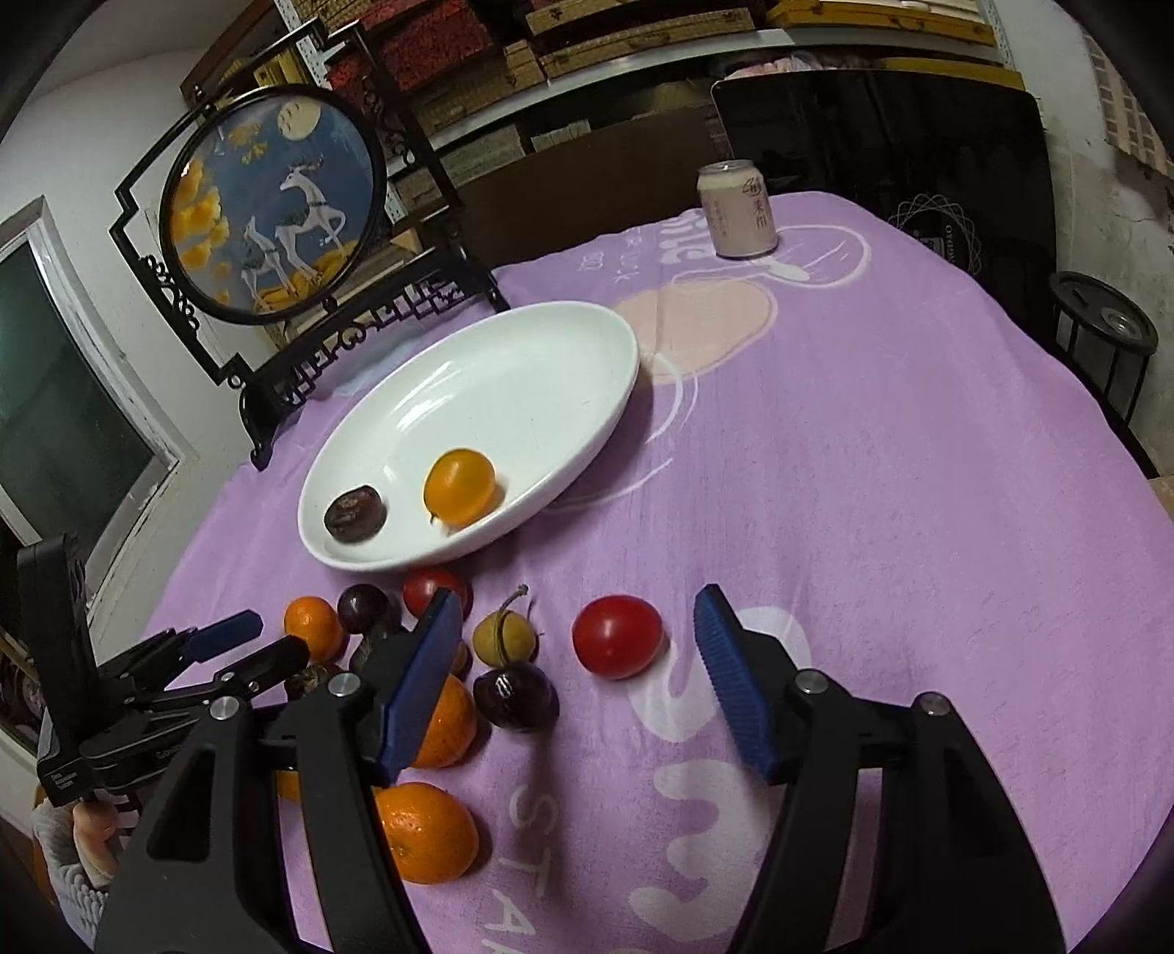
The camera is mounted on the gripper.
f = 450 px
If I drag the framed round deer screen straight away from the red tomato seen at (x=617, y=635), which way does it move in the image, right or left?
Answer:
left
Seen from the camera, does reaching the red tomato seen at (x=617, y=635) from its right put the hand between the framed round deer screen and the red tomato seen at (x=617, y=635)?
Answer:
no
